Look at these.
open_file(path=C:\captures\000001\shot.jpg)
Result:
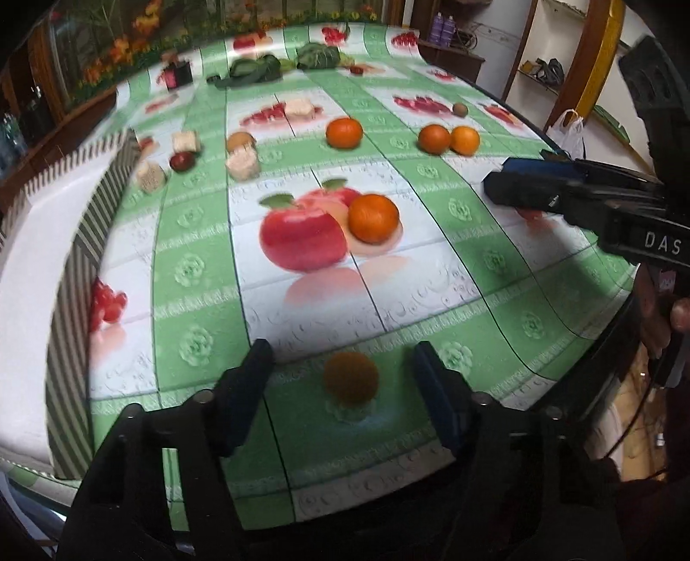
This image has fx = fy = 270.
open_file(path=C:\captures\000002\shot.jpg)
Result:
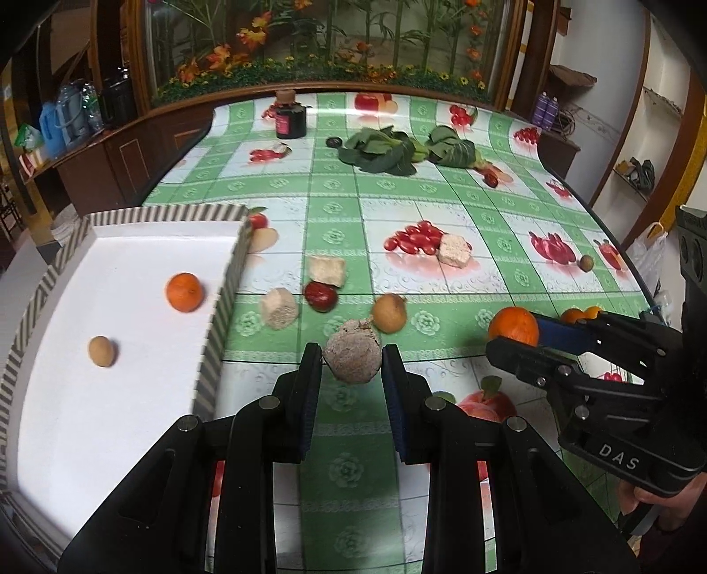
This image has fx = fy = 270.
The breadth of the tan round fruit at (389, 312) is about 26 mm.
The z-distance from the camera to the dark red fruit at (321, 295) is 201 mm.
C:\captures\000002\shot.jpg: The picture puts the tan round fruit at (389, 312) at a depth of 188 mm.
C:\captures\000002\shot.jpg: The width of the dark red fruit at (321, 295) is 27 mm.
